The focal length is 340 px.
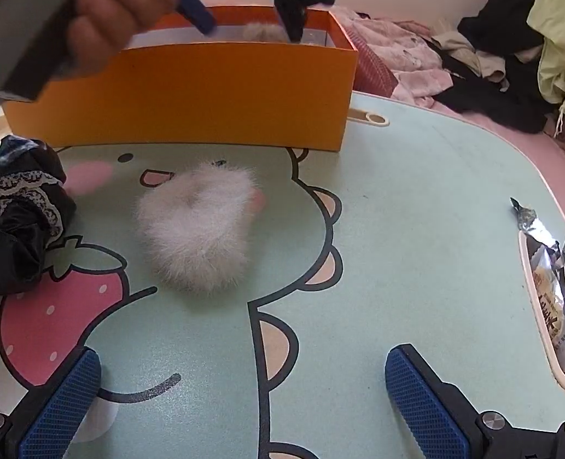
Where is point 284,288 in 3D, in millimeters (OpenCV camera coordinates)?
(1, 24, 139)

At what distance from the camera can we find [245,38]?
0.848 ft

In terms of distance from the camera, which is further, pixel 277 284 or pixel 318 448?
pixel 277 284

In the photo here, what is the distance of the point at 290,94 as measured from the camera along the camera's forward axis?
18.0 centimetres

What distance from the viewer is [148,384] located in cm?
10.4

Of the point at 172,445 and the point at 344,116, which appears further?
the point at 344,116

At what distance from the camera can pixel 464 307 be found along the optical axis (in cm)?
13.9

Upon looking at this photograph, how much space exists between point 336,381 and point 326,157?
0.444ft

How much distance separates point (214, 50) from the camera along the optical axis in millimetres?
162

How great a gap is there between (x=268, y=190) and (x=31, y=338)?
0.137 m

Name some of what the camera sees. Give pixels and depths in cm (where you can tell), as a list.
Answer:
- silver snack wrapper [555, 274]
- black lace-trimmed scrunchie [14, 225]
- mint table [408, 263]: 15.3 cm
- white fluffy scrunchie [200, 225]

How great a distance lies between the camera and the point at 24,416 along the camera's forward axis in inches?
2.23

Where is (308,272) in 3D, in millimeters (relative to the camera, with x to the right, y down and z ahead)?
(11, 18, 145)

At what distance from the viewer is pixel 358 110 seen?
0.259m

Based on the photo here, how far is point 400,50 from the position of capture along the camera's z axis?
2.579ft

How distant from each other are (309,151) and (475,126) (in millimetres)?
183

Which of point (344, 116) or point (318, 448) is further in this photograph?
point (344, 116)

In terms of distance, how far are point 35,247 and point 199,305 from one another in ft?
0.246
